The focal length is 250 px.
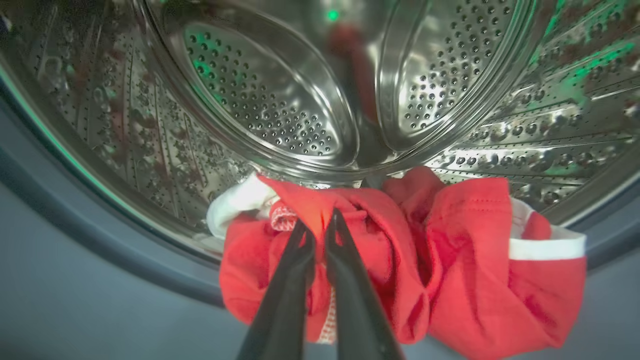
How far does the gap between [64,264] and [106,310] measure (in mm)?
30

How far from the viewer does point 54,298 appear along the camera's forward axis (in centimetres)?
9.6

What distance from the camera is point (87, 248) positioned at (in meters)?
0.119

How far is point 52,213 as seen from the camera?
0.355 feet

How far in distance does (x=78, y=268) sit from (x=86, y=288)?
0.034ft

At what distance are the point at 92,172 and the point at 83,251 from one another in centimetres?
5.4

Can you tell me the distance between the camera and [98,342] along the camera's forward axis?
0.345 feet

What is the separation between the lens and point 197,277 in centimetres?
16.3

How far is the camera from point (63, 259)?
0.347 feet

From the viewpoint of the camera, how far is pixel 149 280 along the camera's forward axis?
0.139m

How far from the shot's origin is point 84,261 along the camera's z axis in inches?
4.52

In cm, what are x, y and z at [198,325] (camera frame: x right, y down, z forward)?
(-7.2, 9.0, 14.2)

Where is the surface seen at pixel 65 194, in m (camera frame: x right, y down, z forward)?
(-0.130, 0.011, 0.119)

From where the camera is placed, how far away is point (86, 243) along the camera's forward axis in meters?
0.119

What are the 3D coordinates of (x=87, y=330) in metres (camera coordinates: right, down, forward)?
(-0.106, 0.071, 0.104)
